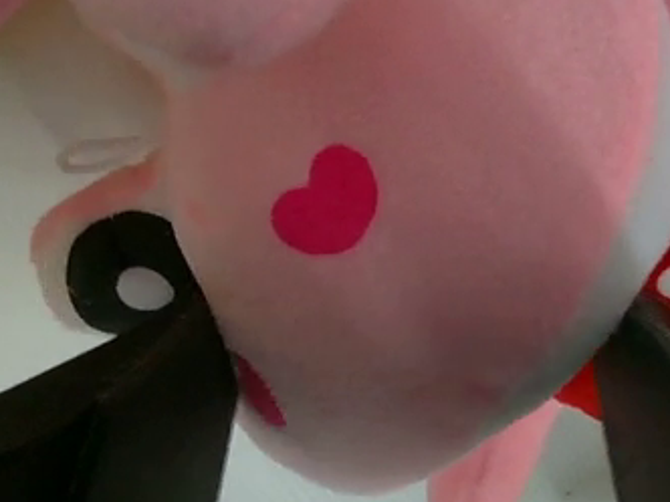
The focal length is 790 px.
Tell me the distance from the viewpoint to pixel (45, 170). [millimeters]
~192 mm
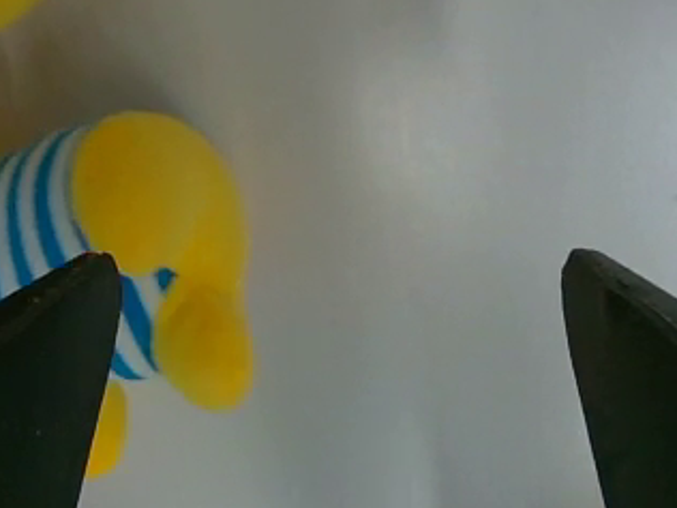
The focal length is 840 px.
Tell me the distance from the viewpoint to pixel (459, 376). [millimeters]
~340 mm
